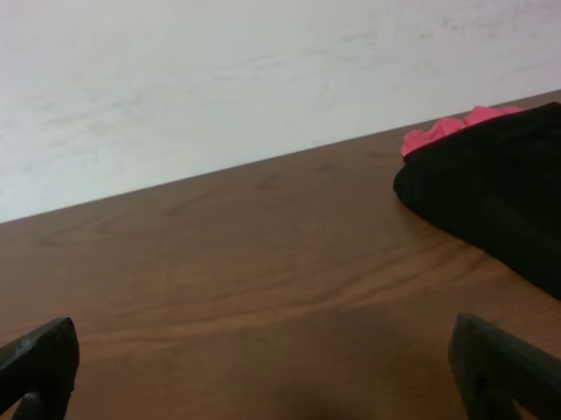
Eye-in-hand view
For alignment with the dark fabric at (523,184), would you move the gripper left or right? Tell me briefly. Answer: Should be right.
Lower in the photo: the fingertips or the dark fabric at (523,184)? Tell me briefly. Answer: In the photo, the fingertips appear lower than the dark fabric at (523,184).
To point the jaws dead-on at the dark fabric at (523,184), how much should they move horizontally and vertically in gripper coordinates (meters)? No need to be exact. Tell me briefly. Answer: Move 0.25 m right and 0.06 m down.
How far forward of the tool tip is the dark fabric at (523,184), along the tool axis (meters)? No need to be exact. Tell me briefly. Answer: Something like 0.27 m.
